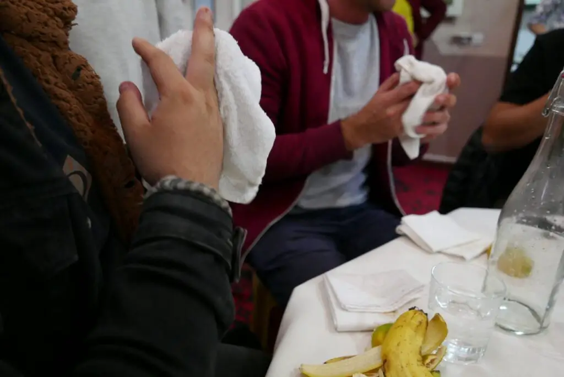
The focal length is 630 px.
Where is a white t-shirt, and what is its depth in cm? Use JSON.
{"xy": [343, 106], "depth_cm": 161.3}
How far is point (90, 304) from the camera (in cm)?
89.5
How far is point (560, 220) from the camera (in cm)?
106.6
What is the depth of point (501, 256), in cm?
107.8
